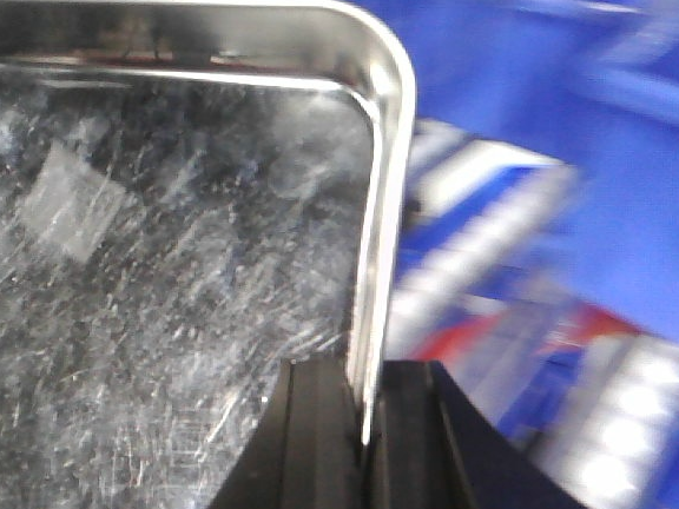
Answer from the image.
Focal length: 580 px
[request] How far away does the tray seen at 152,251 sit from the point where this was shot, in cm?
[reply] about 18.4 centimetres
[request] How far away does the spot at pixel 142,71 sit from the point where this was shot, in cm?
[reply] about 20.0 centimetres
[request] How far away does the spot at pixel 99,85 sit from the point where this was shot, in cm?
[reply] about 20.3 centimetres
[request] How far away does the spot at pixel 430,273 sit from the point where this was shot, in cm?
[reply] about 48.4 centimetres
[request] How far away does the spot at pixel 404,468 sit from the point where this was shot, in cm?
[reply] about 8.9 centimetres
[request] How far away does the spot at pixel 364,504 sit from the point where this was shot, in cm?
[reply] about 8.6 centimetres
